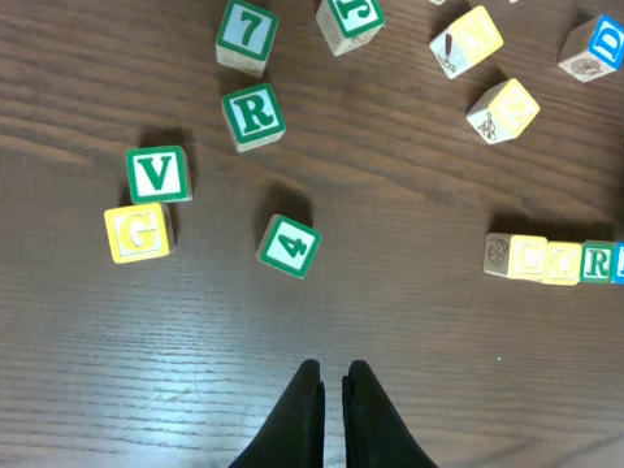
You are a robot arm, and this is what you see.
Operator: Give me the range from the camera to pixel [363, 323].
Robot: 30 cm
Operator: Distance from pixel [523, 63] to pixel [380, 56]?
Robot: 12 cm
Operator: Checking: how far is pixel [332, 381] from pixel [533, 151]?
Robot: 23 cm
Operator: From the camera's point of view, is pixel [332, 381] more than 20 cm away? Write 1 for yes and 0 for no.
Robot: 1
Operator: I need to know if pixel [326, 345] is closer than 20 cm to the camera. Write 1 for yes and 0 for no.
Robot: 0
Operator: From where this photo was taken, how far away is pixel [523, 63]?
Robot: 31 cm
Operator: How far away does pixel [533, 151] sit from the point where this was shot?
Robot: 32 cm
